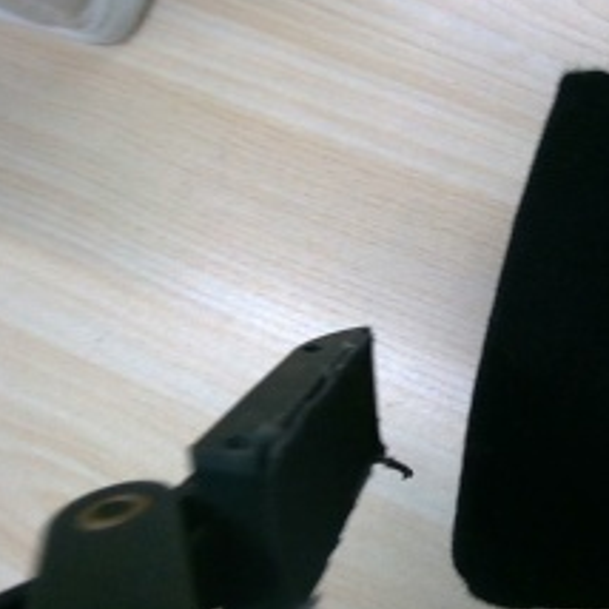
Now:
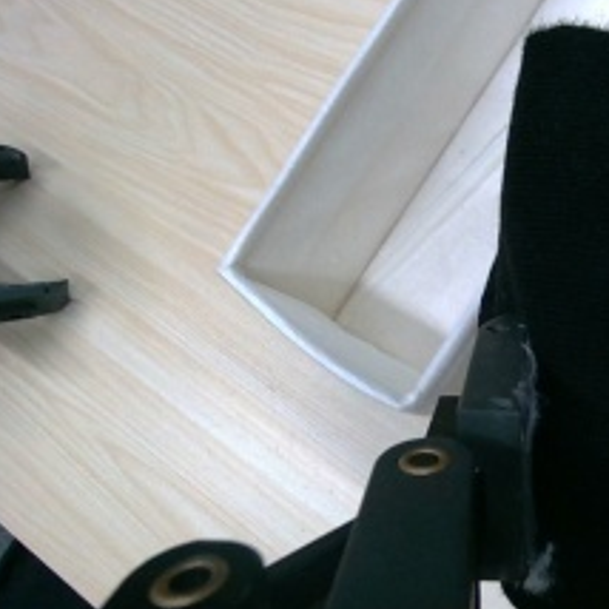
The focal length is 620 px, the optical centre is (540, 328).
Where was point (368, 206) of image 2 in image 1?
out of view
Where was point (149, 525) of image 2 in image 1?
out of view
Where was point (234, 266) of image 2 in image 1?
out of view
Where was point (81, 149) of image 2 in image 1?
out of view
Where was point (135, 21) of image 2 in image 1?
out of view
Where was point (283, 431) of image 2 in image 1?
out of view
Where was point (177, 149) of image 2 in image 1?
out of view
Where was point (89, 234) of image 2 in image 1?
out of view
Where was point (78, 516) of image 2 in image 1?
out of view
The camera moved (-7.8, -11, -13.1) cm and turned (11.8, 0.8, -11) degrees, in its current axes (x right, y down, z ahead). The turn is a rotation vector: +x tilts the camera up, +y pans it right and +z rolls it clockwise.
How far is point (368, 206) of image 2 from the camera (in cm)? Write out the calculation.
Same point in image 1: out of view, so can't triangulate
Depth by eye ≈ 30.1 cm
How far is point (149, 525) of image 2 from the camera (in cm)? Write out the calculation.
Same point in image 1: out of view, so can't triangulate
Depth by eye ≈ 32.8 cm
